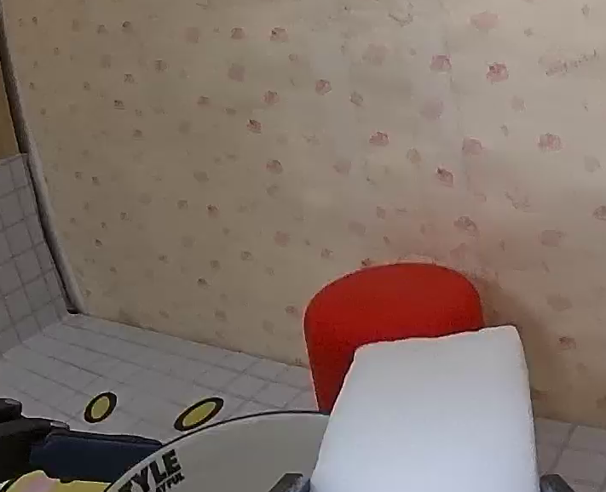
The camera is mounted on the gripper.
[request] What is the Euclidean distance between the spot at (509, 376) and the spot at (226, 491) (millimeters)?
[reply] 99
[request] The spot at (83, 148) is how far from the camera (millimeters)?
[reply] 421
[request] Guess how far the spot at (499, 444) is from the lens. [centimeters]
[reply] 13.1
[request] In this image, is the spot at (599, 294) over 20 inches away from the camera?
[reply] Nope
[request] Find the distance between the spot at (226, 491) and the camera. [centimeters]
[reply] 19.4
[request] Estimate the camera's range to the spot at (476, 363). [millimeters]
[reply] 163
